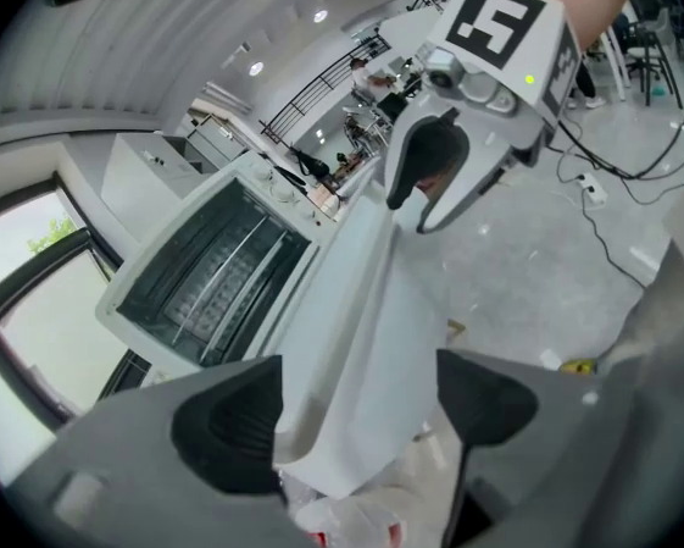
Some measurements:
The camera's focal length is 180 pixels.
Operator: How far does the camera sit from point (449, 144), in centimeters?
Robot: 12.7 cm
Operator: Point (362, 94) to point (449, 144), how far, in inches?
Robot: 121.9 in
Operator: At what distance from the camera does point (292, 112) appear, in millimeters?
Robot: 4979 mm
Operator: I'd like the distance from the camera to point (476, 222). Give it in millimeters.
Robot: 978 mm
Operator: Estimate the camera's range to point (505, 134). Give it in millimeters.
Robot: 74 mm
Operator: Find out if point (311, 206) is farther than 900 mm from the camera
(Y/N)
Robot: N
